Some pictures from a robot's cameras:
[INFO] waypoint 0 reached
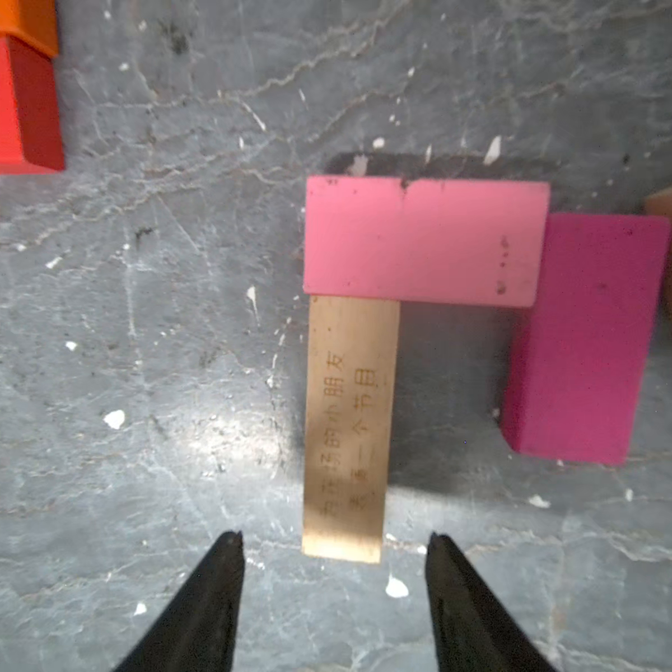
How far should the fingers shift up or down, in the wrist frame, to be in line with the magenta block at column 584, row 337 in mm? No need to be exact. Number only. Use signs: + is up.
45

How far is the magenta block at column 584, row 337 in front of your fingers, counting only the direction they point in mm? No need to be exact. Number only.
24

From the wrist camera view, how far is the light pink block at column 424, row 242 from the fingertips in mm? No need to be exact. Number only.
76

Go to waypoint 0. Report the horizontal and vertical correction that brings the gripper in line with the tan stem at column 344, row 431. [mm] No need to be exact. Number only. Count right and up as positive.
(1, 17)

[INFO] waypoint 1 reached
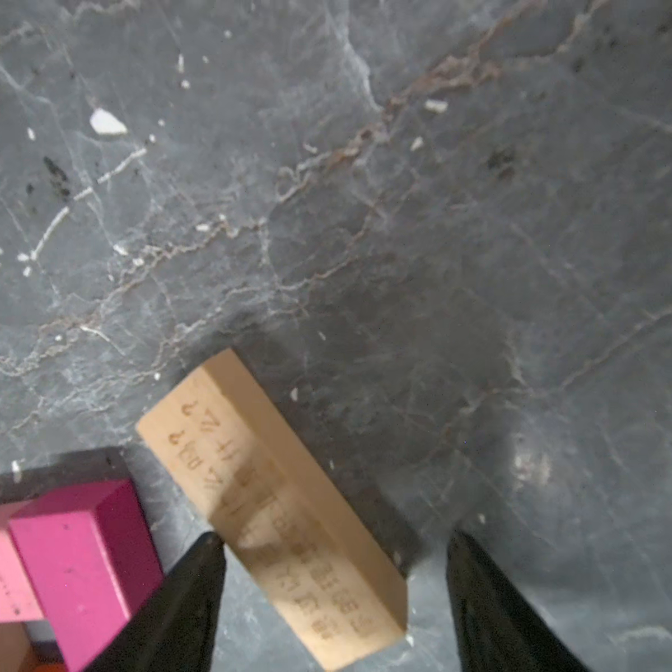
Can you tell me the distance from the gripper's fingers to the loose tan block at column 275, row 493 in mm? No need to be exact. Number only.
25

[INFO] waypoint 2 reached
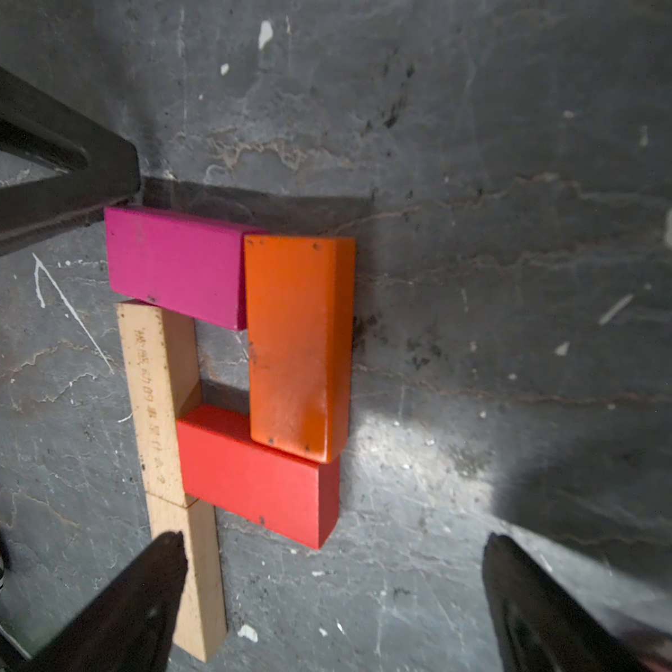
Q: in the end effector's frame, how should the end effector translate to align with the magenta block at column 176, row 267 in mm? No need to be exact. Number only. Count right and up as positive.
(-52, 53)

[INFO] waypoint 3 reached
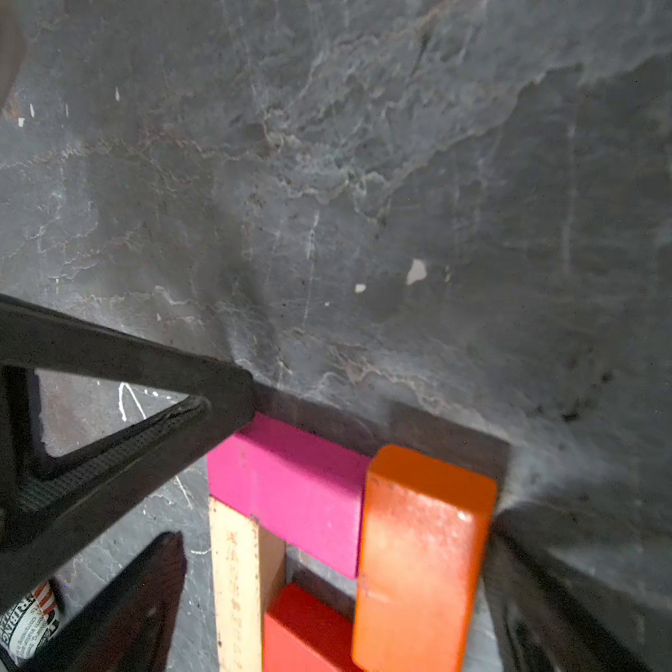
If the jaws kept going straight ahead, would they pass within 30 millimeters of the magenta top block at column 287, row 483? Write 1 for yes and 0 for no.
1

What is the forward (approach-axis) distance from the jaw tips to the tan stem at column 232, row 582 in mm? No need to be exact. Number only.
22

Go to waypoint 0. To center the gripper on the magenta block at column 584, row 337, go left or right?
right

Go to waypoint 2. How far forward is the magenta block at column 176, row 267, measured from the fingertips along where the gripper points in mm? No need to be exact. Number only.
52

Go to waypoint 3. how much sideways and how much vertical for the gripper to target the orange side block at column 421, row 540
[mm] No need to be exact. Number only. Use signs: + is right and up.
(19, 8)

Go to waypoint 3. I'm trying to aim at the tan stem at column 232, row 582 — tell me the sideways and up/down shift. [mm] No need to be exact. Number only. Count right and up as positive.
(-39, -47)

